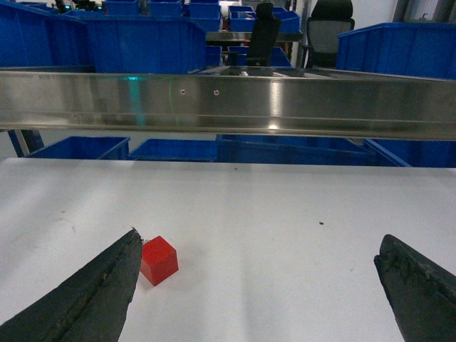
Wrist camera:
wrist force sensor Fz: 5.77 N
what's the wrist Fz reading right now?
The wrist Fz reading is 5.77 N.
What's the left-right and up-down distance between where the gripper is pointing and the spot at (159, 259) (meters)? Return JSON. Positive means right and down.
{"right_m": -0.097, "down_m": 0.170}
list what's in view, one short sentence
A red block, a white surface, two black gripper fingers, a metal beam, blue bins and part of a black chair.
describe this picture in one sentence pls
A small red block sits on a white surface near two black gripper fingers, with a metal beam and blue bins behind it.
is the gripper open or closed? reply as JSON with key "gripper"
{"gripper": "open"}
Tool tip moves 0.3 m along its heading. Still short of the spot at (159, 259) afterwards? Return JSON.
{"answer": false}
